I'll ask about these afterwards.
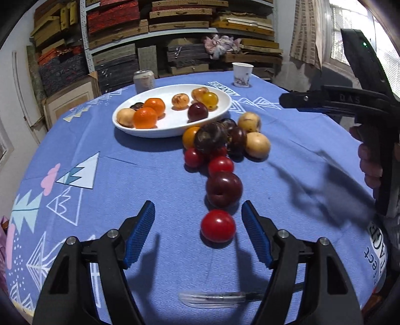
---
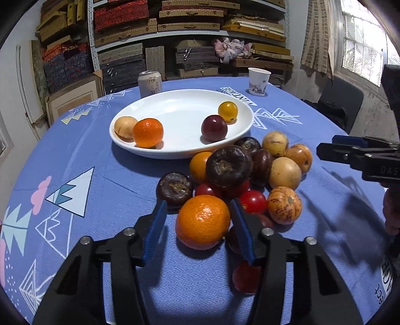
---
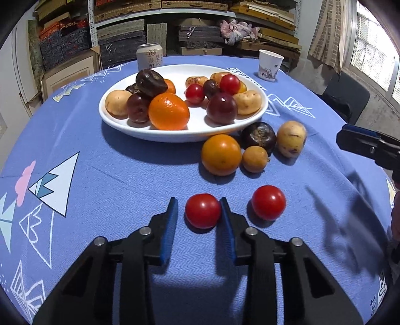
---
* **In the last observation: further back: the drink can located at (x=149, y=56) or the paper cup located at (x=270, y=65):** The paper cup
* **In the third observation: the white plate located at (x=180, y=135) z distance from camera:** 131 millimeters
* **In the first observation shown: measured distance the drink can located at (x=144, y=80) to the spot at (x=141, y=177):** 331 millimeters
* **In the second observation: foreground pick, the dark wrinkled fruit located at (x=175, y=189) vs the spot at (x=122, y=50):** The dark wrinkled fruit located at (x=175, y=189)
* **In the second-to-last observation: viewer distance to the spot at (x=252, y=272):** 84 millimeters
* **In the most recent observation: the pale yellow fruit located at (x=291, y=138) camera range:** 146 millimeters
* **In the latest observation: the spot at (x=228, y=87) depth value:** 185 millimeters
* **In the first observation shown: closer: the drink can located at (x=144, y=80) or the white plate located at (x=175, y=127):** The white plate
